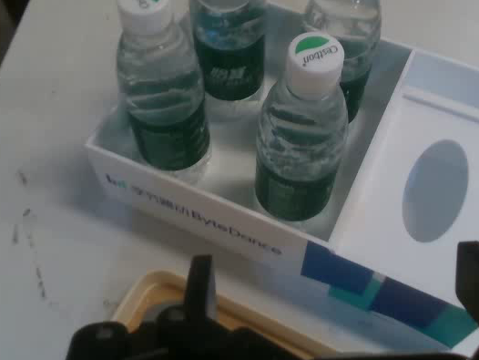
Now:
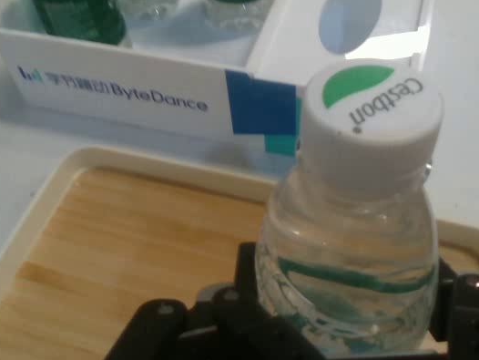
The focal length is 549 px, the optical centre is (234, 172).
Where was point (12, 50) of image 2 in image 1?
[104, 164]
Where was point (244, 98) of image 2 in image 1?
[320, 261]
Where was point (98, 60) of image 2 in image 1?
[186, 196]
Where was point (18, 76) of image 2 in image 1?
[104, 178]
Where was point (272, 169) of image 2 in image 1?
[332, 317]
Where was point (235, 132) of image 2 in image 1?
[302, 274]
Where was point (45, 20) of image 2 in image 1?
[139, 139]
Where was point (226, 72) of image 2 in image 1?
[308, 242]
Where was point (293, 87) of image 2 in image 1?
[371, 271]
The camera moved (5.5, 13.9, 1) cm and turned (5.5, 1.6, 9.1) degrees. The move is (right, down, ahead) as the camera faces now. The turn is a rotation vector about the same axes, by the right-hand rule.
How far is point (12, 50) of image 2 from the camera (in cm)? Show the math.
In image 1: (104, 164)
Lens distortion: small
Corrected for the turn = (104, 164) rotated by (-5.5, -1.6, -9.1) degrees = (92, 239)
Disparity in y = 239 - 50 = 189 px
Pixels from centre = 239 - 172 = 67 px
Depth = (focal length * move down - pixels from centre * move ahead) / disparity = (549 * 13.9 - 67 * 1) / 189 = (7631.1 - 67) / 189 = 7564.1 / 189 = 40.0 cm
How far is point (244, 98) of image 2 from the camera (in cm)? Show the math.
In image 1: (320, 261)
Lens distortion: small
Corrected for the turn = (320, 261) rotated by (-5.5, -1.6, -9.1) degrees = (323, 301)
Disparity in y = 301 - 98 = 203 px
Pixels from centre = 301 - 172 = 129 px
Depth = (focal length * move down - pixels from centre * move ahead) / disparity = (549 * 13.9 - 129 * 1) / 203 = (7631.1 - 129) / 203 = 7502.1 / 203 = 37.0 cm
